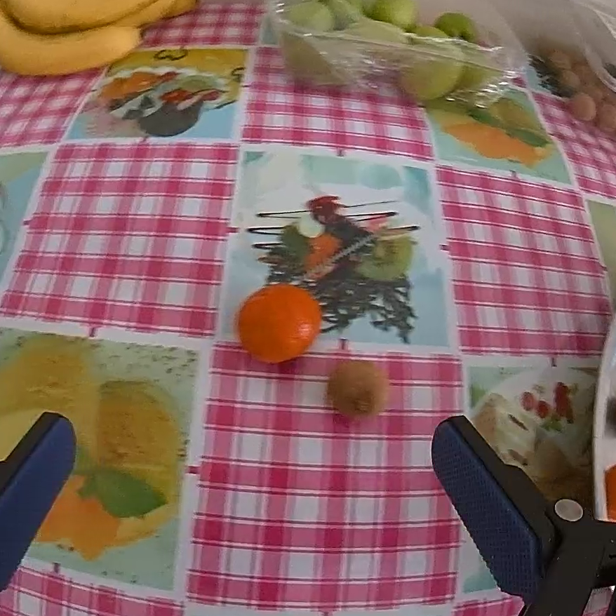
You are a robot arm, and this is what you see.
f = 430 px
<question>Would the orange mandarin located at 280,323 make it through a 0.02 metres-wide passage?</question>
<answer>no</answer>
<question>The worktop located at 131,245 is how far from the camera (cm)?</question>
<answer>22.7 centimetres</answer>
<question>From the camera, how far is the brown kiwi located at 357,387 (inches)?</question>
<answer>6.7 inches</answer>
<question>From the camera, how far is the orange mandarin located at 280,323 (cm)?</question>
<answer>17.5 centimetres</answer>
